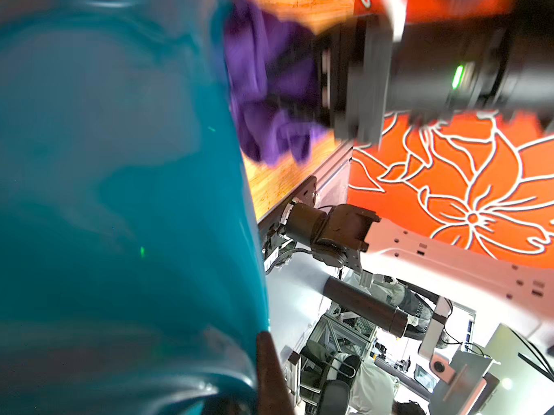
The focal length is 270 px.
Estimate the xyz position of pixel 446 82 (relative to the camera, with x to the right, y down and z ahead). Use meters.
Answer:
(0.107, -0.075, 0.184)

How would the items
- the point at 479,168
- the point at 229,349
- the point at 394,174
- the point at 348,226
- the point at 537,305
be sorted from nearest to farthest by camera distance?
1. the point at 229,349
2. the point at 537,305
3. the point at 348,226
4. the point at 479,168
5. the point at 394,174

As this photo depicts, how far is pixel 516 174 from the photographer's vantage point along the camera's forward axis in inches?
22.21

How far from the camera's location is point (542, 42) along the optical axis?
0.570 ft

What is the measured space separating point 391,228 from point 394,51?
28.0 cm

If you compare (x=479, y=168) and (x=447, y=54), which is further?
(x=479, y=168)

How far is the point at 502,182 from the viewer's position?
0.582 metres

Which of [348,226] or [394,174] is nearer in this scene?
[348,226]

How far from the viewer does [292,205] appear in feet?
1.602

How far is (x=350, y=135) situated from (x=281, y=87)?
0.062 meters

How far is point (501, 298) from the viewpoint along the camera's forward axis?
33.9 centimetres

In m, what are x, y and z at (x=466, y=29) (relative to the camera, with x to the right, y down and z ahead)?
(0.116, -0.104, 0.179)

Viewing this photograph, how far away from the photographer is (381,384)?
8.630 ft

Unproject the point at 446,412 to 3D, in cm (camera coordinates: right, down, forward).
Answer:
(35.3, 40.5, 64.9)

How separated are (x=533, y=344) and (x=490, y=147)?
35.3 cm

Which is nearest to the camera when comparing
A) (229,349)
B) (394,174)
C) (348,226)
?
(229,349)

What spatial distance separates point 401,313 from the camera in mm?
787

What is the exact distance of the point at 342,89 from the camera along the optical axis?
0.623 feet

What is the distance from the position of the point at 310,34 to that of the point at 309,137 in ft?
0.235

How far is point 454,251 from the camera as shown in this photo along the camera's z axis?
0.380m

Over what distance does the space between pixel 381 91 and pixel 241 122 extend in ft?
0.344

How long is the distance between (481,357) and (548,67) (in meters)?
0.655

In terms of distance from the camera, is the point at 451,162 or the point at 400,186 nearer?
the point at 451,162
